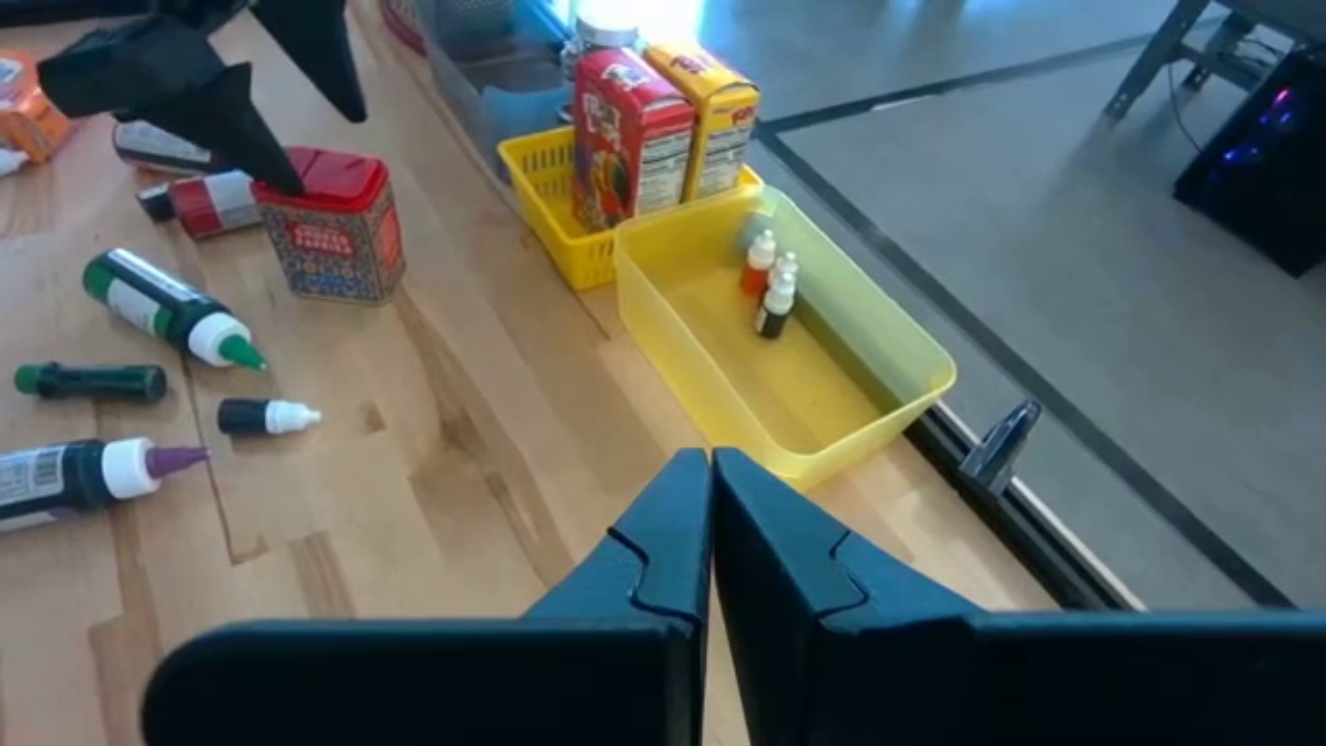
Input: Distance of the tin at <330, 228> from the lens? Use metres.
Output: approx. 0.377 metres
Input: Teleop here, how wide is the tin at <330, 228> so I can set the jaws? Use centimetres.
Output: approx. 7.2 centimetres
